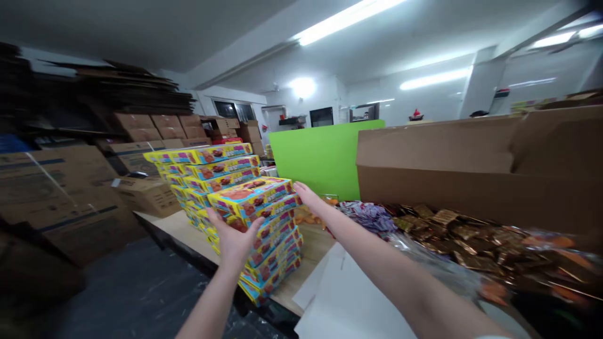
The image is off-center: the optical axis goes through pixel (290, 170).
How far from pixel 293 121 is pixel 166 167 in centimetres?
407.7

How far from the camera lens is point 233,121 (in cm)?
250.6

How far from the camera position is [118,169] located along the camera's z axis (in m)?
1.822

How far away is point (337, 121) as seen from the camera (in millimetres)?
4046

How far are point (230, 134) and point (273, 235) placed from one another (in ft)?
8.869

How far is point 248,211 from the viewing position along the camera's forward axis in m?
0.335

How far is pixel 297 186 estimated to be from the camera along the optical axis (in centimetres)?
40.9

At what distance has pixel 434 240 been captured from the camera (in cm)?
53.4

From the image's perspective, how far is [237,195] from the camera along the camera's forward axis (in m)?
0.358

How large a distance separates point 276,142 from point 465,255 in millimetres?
932

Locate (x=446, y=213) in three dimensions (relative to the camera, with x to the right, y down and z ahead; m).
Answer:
(0.586, 0.214, 0.560)

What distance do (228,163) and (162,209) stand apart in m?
0.951

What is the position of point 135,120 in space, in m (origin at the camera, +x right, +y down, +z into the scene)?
(-1.877, -0.813, 1.799)

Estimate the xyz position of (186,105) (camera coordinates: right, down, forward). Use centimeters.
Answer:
(-155.0, -128.5, 220.3)

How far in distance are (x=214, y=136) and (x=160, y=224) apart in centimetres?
204.4

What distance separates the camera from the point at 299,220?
0.783 metres

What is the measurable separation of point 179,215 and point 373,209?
1.211 m

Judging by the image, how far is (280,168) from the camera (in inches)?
38.49
